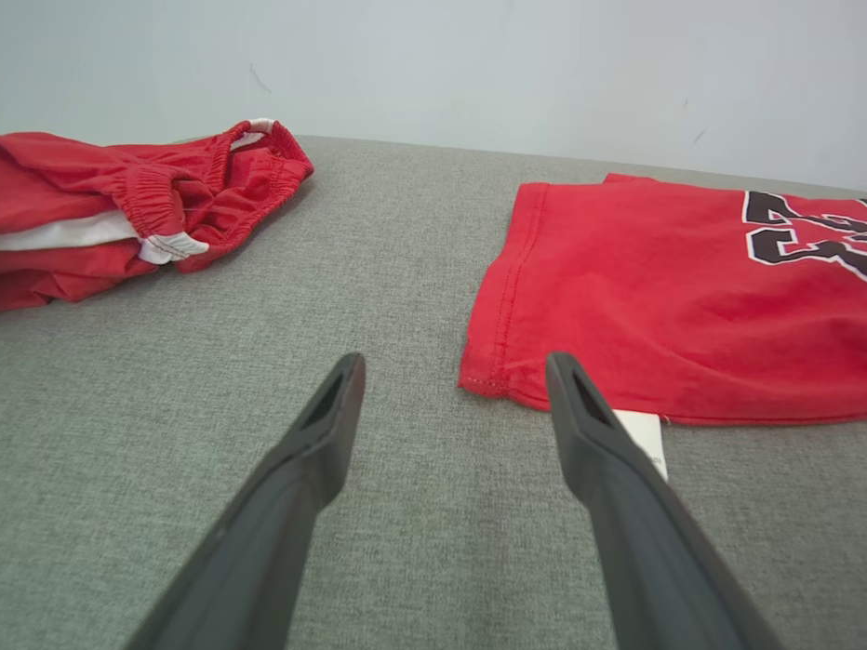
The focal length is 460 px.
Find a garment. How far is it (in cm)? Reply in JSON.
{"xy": [60, 215], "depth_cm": 19.0}
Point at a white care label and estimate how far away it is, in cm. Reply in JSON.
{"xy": [646, 421], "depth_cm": 17.3}
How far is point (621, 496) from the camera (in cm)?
6.9
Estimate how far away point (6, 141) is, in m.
0.21
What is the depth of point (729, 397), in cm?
17.6
